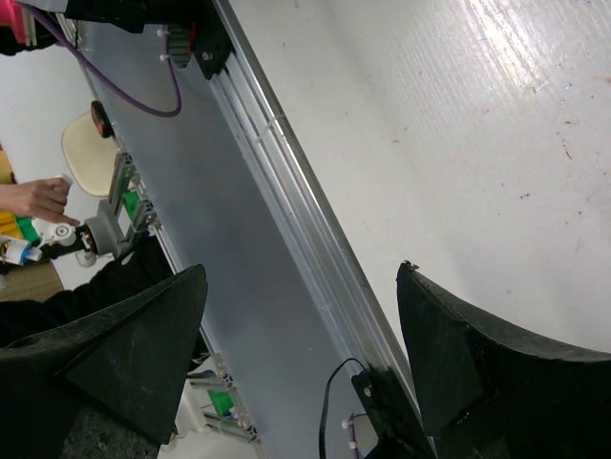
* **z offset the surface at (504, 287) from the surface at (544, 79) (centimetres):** 6
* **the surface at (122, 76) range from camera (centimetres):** 74
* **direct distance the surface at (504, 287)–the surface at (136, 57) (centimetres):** 69
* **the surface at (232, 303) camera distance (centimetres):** 67
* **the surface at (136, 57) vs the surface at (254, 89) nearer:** surface at (254, 89)
